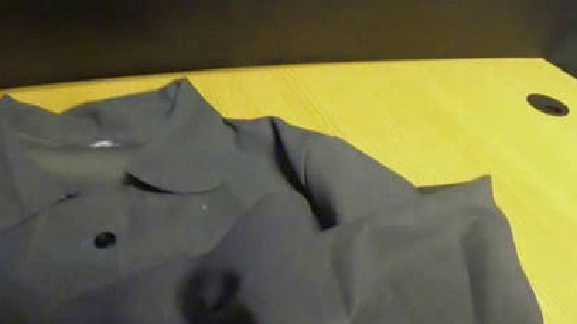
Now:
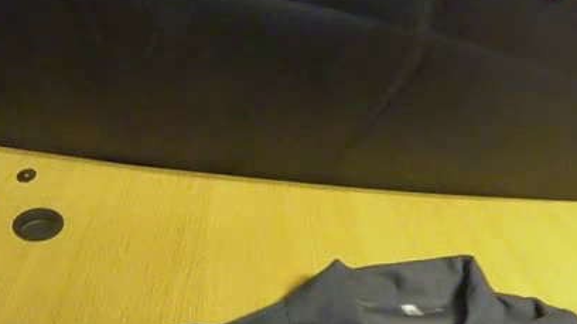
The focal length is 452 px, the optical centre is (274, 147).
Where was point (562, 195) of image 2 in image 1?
[383, 50]
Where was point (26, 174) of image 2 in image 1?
out of view
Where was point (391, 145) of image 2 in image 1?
[81, 11]
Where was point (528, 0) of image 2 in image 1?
out of view
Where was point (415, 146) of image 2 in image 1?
[113, 7]
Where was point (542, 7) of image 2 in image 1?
out of view
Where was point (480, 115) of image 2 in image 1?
out of view
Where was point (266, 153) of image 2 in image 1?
out of view
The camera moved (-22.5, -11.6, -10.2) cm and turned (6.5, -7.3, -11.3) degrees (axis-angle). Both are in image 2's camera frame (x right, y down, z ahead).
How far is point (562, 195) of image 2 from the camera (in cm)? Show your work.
Match in image 1: (383, 50)
Lens distortion: too large to triangulate
Depth: about 56.3 cm
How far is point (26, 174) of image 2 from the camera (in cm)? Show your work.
Match in image 1: out of view, so can't triangulate
Depth: about 46.3 cm
